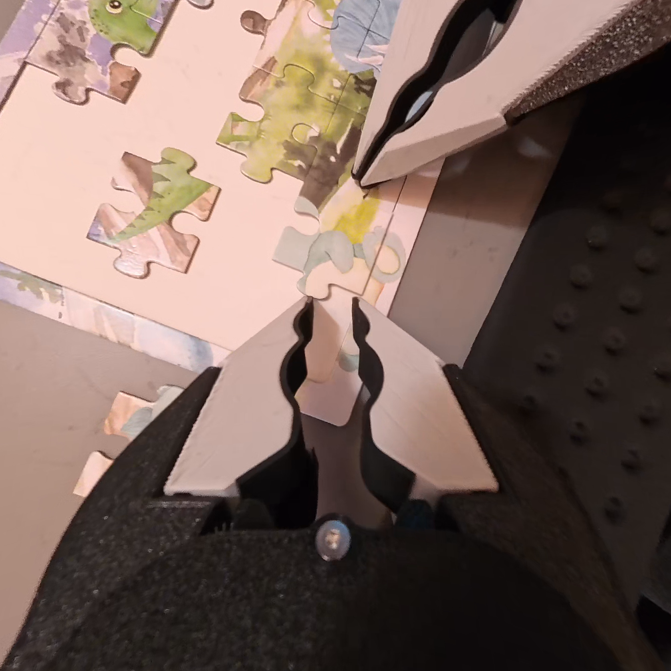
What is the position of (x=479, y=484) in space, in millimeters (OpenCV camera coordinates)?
(29, 30, 64)

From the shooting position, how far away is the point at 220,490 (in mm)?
63

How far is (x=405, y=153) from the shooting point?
0.13 m

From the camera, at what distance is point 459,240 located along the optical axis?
0.17 m

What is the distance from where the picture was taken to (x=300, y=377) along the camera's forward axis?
0.11 m

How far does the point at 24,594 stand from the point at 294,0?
304 millimetres

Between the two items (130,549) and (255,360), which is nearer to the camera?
(130,549)

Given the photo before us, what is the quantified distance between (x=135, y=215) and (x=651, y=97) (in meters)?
0.27

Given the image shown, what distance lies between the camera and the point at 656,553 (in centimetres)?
15.1

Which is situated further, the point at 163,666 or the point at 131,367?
the point at 131,367

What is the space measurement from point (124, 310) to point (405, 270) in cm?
13.5

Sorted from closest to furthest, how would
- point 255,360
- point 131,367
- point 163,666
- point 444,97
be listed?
point 163,666, point 255,360, point 444,97, point 131,367

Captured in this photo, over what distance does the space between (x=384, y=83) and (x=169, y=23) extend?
0.12 m

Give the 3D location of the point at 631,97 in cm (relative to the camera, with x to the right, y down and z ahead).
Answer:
(15.4, -12.3, 16.4)

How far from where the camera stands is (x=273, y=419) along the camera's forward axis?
0.08 metres

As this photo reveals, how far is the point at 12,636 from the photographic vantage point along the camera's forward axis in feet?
0.44

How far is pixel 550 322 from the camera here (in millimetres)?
147
